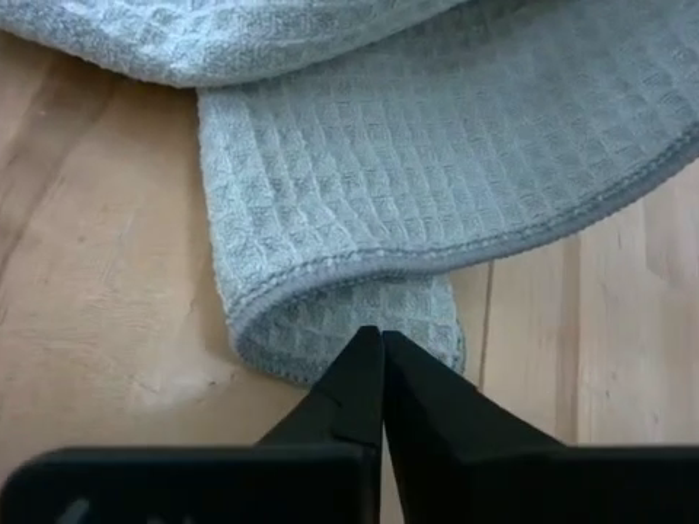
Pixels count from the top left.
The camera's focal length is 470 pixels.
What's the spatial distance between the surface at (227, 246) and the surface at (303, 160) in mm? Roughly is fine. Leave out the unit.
29
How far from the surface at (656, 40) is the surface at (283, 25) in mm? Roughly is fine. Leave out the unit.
80
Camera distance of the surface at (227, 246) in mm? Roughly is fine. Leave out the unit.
99
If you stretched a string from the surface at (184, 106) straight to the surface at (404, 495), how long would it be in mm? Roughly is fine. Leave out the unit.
95
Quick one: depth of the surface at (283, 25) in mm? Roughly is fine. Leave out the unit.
104
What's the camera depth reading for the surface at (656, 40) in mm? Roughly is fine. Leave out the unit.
101
